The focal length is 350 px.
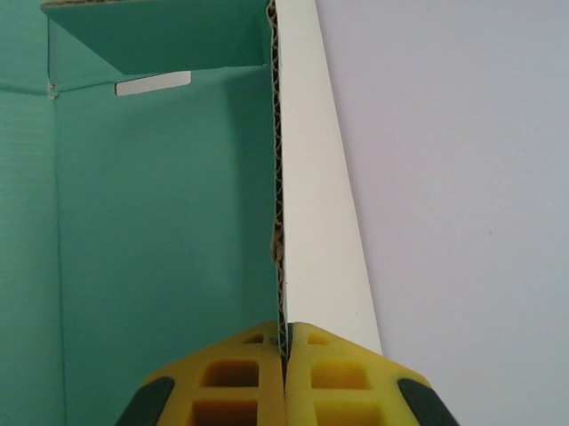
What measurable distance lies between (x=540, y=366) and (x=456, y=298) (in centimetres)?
12.1

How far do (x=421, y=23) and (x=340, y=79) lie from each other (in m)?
0.129

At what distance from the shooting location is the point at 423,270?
1.620 feet

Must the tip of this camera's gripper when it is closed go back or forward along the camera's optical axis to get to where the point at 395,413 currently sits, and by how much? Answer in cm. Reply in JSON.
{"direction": "back", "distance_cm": 3.8}

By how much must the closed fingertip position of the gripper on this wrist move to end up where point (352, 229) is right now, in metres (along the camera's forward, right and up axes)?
(0.419, 0.096, 0.011)

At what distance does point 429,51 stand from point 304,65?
16.6 cm

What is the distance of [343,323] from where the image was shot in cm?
44.1

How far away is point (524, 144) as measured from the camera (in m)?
0.410

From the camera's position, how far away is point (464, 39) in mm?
431

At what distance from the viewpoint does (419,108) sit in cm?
47.0

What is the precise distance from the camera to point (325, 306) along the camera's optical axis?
1.336ft

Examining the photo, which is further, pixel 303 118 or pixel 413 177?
pixel 413 177

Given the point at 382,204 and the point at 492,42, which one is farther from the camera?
the point at 382,204

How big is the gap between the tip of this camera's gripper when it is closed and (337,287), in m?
0.358

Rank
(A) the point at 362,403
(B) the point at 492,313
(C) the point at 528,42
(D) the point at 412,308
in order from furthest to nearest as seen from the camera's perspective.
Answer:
(D) the point at 412,308 → (B) the point at 492,313 → (C) the point at 528,42 → (A) the point at 362,403

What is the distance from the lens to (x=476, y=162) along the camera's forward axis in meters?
0.440

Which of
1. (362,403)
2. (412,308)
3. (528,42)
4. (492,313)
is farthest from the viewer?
(412,308)

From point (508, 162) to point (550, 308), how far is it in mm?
184

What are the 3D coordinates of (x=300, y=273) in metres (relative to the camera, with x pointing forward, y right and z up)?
(0.368, 0.015, -0.065)

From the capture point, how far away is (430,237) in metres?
0.482

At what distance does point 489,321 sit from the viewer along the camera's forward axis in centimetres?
45.6

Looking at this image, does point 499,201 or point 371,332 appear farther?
point 371,332

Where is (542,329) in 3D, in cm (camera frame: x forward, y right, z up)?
(42.3, 31.6, -14.5)

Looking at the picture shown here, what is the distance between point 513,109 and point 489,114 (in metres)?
0.025

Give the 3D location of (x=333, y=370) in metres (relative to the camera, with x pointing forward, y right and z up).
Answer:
(0.075, 0.010, -0.034)

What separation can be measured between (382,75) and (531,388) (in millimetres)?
459

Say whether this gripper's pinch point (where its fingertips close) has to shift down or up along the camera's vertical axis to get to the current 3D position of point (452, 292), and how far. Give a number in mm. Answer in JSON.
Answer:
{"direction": "down", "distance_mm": 75}
